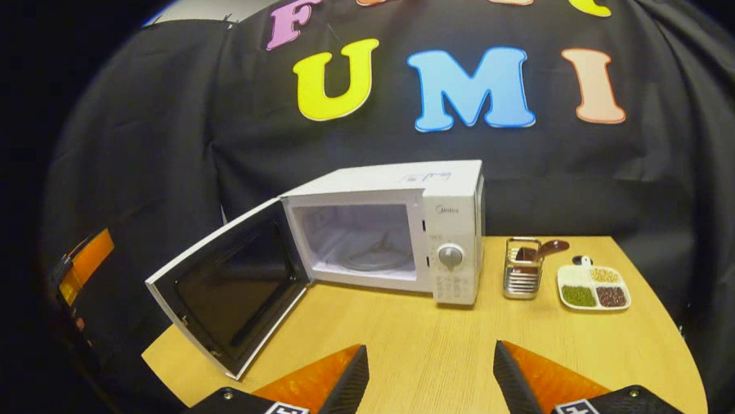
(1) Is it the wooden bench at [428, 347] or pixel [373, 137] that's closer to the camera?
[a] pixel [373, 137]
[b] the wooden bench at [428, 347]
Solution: b
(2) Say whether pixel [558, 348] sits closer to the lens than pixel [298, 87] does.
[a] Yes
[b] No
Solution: a
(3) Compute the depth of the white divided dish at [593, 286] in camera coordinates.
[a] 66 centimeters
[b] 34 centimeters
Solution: b
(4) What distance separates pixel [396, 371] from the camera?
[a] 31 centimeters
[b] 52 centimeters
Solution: a
